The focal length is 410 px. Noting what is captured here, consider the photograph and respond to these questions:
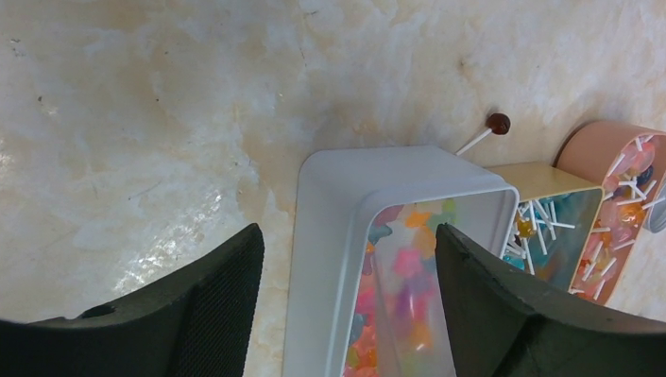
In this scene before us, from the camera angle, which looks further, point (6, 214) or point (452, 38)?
point (452, 38)

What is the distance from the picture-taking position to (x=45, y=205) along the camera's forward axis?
0.16 m

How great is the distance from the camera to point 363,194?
16.8cm

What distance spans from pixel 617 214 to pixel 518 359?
0.31 m

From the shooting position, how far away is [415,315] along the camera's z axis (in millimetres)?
284

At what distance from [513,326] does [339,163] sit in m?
0.13

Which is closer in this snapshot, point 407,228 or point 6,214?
point 6,214

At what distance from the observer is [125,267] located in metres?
0.19

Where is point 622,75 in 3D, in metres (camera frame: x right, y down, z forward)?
(0.239, -0.094, 0.322)

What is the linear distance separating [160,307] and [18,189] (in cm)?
12.2

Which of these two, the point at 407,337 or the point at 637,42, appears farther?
the point at 637,42

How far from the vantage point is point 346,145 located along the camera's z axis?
0.723 ft

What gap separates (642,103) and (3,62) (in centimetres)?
45.1

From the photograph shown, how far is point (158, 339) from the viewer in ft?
0.22

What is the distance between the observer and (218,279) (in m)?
0.10

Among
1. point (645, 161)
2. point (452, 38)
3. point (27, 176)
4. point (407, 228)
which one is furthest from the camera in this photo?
point (645, 161)

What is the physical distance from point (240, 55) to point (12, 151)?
0.302ft

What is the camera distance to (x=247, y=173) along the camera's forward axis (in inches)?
7.86

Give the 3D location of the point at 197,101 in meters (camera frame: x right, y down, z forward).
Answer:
(-0.058, -0.037, 0.176)

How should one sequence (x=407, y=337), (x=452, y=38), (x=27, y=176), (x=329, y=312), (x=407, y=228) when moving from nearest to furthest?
(x=27, y=176)
(x=329, y=312)
(x=452, y=38)
(x=407, y=228)
(x=407, y=337)

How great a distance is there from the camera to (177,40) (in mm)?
163

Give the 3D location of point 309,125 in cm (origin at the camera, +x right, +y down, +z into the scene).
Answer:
(-1.2, -3.2, 20.5)

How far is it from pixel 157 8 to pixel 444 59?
150mm
